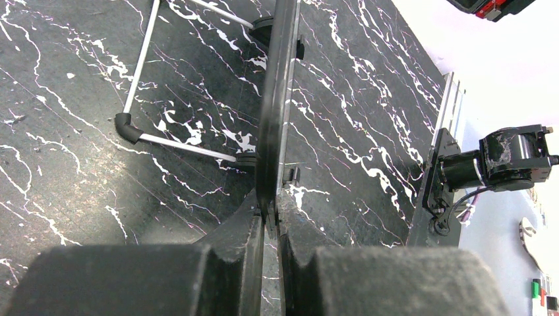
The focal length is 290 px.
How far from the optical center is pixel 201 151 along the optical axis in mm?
257

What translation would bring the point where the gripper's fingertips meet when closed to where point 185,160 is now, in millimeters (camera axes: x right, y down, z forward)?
(-75, -18, 99)

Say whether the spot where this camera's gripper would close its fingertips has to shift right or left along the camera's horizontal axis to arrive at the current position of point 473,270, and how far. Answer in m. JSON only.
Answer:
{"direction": "right", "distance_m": 0.025}

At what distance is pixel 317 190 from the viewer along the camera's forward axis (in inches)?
12.96

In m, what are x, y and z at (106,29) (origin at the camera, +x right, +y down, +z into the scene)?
(-0.140, -0.110, 0.235)

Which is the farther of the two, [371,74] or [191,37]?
[371,74]

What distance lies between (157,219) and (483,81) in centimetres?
74.5

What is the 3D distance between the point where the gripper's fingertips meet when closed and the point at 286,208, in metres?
0.041

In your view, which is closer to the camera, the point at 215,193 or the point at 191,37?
the point at 215,193

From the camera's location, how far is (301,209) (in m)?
0.309

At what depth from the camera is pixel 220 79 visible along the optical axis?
0.289m

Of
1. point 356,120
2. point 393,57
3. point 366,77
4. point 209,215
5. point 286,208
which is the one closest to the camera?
point 286,208

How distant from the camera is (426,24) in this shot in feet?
1.948

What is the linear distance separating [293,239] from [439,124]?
0.587 metres

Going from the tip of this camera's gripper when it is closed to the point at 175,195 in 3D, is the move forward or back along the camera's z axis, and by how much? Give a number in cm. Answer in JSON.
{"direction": "forward", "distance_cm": 8.6}

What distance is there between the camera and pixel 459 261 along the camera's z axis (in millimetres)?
32

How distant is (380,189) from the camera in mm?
398

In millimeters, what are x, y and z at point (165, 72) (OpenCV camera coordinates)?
(-99, -80, 256)

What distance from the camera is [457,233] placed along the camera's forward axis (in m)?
0.500

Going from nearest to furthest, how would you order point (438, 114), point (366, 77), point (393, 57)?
point (366, 77) < point (393, 57) < point (438, 114)

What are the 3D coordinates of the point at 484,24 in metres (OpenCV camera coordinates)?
(0.416, -0.271, 0.555)

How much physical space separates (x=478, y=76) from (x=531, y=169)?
0.335 meters

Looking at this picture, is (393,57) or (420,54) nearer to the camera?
(393,57)

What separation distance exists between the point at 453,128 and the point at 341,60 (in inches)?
13.29

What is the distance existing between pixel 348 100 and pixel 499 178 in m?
0.261

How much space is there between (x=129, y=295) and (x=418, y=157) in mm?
522

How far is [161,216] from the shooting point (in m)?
0.225
